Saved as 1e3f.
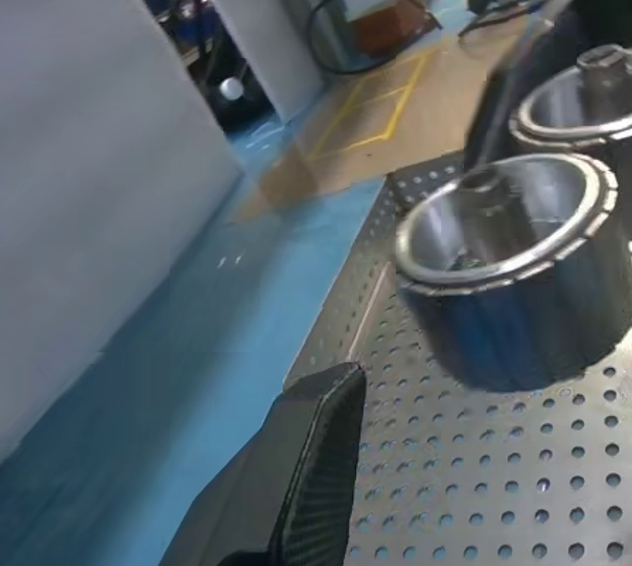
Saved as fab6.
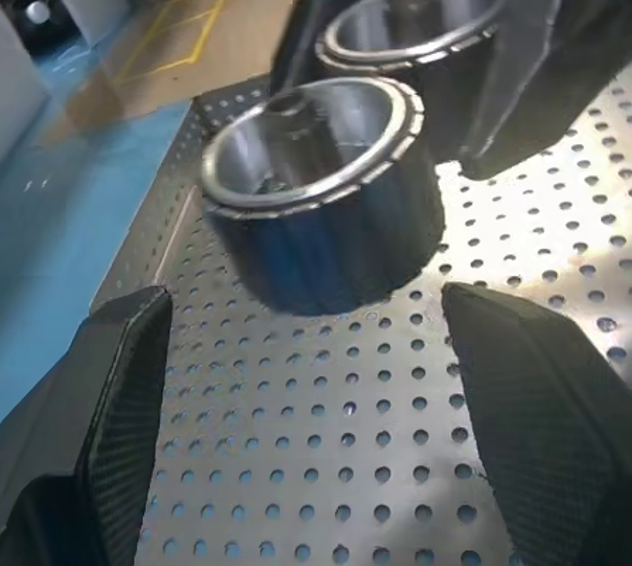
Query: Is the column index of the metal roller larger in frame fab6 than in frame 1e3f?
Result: No.
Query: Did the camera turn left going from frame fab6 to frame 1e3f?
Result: Yes.
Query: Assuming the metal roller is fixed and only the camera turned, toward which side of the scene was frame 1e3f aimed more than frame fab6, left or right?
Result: Left.
